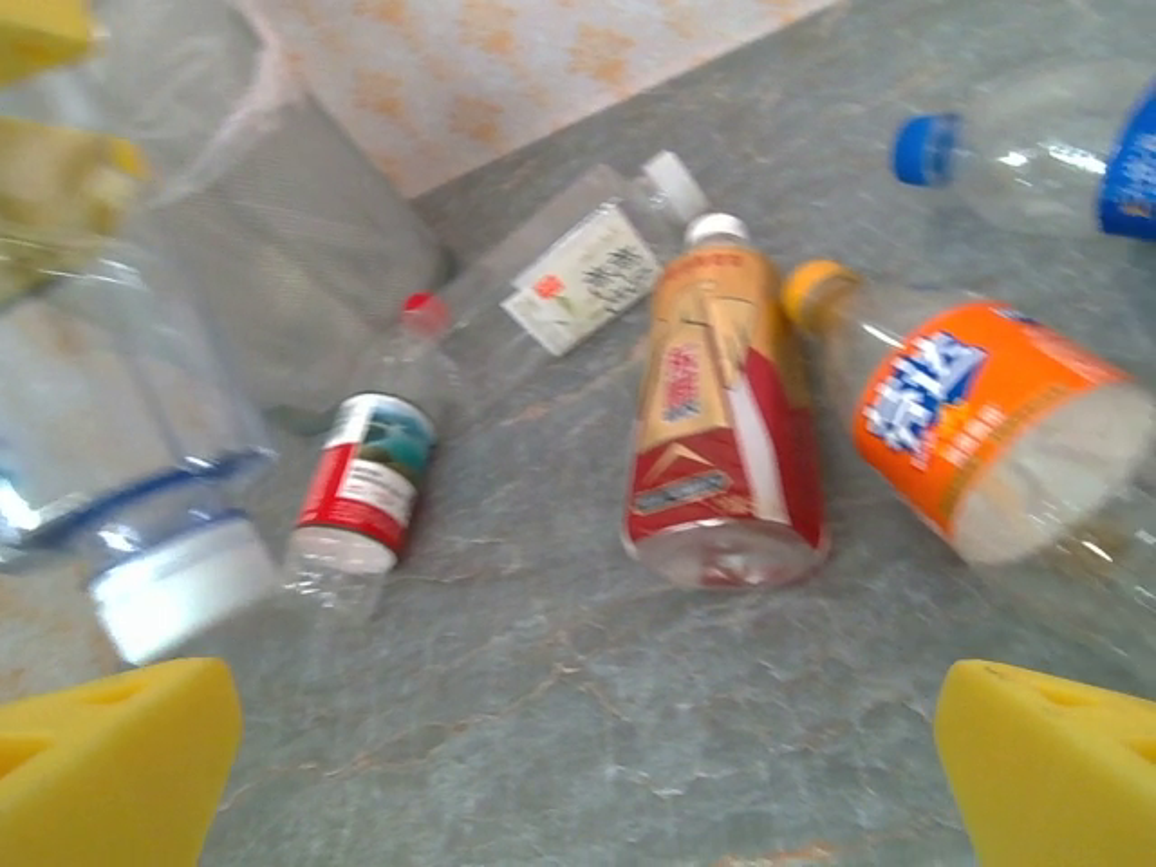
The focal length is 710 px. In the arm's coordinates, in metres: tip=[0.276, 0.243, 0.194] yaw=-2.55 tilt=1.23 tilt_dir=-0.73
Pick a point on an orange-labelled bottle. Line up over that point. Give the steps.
Orange-labelled bottle: pixel (967, 425)
Going straight down, the gripper lands at: (934, 865)
Offset right in the picture ~ 0.056 m
Offset up in the picture ~ 0.095 m
Picture right, in the arm's axes = (cos(yaw), sin(yaw)) = (cos(-2.55), sin(-2.55)) = (-0.830, -0.558)
Picture up, in the arm's axes = (-sin(yaw), cos(yaw)) = (0.558, -0.830)
Move = offset right * picture right + offset up * picture up = 0.056 * (-0.830, -0.558) + 0.095 * (0.558, -0.830) = (0.007, -0.110) m
New position = tip + move = (0.276, 0.243) + (0.007, -0.110) = (0.283, 0.133) m
Length of the move = sqrt(0.007**2 + (-0.110)**2) = 0.110 m
Lined up before the move (within 0.02 m)? 0.110 >= 0.02, so no
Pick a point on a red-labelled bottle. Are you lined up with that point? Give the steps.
Red-labelled bottle: pixel (371, 484)
Going straight down, the gripper lands at: (934, 865)
Offset right in the picture ~ -0.230 m
Offset up in the picture ~ 0.197 m
Picture right, in the arm's axes = (cos(yaw), sin(yaw)) = (cos(-2.55), sin(-2.55)) = (-0.830, -0.558)
Picture up, in the arm's axes = (-sin(yaw), cos(yaw)) = (0.558, -0.830)
Move = offset right * picture right + offset up * picture up = -0.230 * (-0.830, -0.558) + 0.197 * (0.558, -0.830) = (0.301, -0.035) m
New position = tip + move = (0.276, 0.243) + (0.301, -0.035) = (0.577, 0.208) m
Length of the move = sqrt(0.301**2 + (-0.035)**2) = 0.303 m
Lined up (within 0.02 m)? 0.303 >= 0.02, so no
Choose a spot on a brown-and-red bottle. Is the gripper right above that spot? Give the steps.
Brown-and-red bottle: pixel (721, 425)
Going straight down, the gripper lands at: (934, 865)
Offset right in the picture ~ -0.017 m
Offset up in the picture ~ 0.132 m
Picture right, in the arm's axes = (cos(yaw), sin(yaw)) = (cos(-2.55), sin(-2.55)) = (-0.830, -0.558)
Picture up, in the arm's axes = (-sin(yaw), cos(yaw)) = (0.558, -0.830)
Move = offset right * picture right + offset up * picture up = -0.017 * (-0.830, -0.558) + 0.132 * (0.558, -0.830) = (0.088, -0.100) m
New position = tip + move = (0.276, 0.243) + (0.088, -0.100) = (0.364, 0.143) m
Length of the move = sqrt(0.088**2 + (-0.100)**2) = 0.133 m
Lined up (within 0.02 m)? 0.133 >= 0.02, so no
